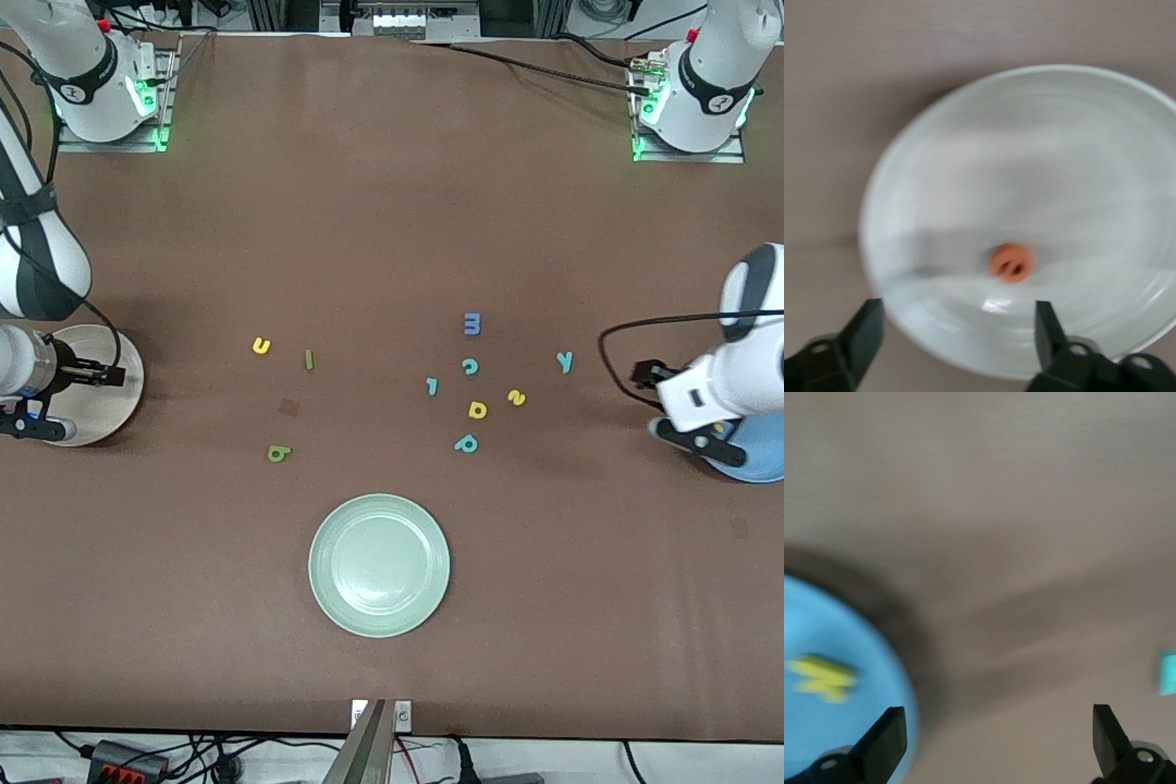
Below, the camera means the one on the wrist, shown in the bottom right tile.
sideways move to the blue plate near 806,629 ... 12.0 cm to the left
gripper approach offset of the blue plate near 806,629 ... 2.9 cm
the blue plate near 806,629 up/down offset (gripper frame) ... 3.7 cm up
